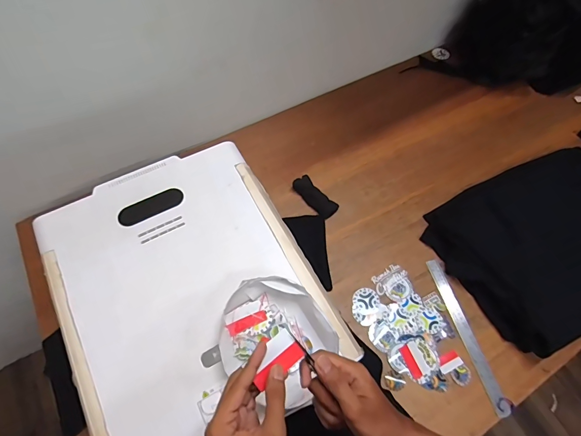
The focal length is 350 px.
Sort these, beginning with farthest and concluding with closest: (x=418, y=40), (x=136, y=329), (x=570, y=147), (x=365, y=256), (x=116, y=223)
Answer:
(x=418, y=40), (x=570, y=147), (x=365, y=256), (x=116, y=223), (x=136, y=329)

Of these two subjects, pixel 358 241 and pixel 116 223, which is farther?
pixel 358 241

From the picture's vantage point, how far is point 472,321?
758 millimetres

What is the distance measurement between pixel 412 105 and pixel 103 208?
0.863 meters

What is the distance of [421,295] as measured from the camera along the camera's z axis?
0.780 meters

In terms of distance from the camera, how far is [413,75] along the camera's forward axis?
110.5 centimetres

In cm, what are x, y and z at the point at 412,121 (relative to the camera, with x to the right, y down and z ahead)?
(36.0, -28.3, 102.4)

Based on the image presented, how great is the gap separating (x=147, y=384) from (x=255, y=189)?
376mm

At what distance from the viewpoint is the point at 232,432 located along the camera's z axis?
340 mm

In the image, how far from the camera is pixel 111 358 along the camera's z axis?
0.559 meters

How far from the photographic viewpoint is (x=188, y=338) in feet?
1.912

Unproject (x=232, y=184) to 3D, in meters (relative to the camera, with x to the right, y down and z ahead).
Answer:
(-0.114, -0.067, 0.701)

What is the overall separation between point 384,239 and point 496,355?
333 mm

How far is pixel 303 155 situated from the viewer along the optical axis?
0.941 m

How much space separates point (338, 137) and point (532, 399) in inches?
52.69

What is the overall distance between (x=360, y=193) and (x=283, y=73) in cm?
50.7

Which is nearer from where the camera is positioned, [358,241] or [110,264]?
[110,264]

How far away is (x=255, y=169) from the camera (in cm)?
93.2

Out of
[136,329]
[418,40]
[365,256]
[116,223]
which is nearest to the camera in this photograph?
[136,329]

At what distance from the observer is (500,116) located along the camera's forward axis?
99.8 cm

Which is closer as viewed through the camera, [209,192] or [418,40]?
[209,192]

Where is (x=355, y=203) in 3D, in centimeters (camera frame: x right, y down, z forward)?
(16.4, -3.6, 87.7)

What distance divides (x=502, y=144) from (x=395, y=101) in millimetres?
331
